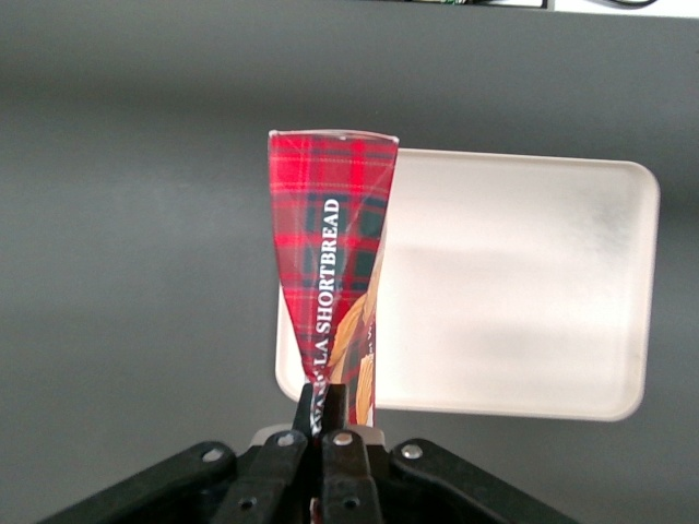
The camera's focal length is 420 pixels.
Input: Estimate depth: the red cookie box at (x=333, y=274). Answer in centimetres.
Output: 13.3
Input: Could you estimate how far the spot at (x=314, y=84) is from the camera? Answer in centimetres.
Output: 43.8
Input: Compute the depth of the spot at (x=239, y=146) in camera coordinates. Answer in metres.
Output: 0.442
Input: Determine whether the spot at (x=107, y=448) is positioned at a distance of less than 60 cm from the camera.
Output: yep
